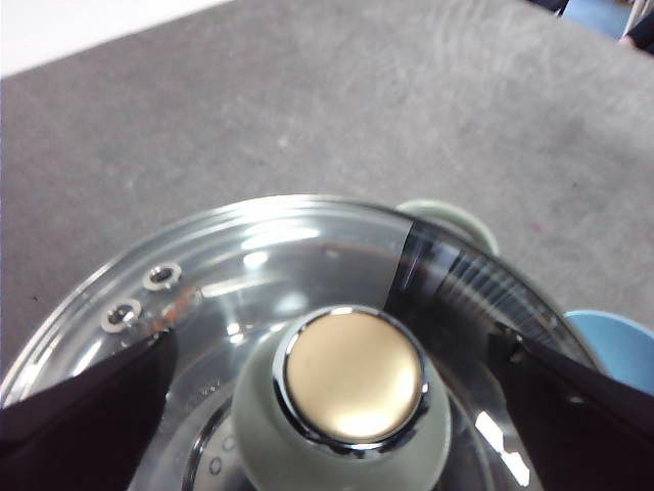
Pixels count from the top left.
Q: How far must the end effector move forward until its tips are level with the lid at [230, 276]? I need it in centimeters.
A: Roughly 9.2 cm.
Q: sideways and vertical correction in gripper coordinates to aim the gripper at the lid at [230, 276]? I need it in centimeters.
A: You'd move 5.1 cm left and 2.1 cm down.
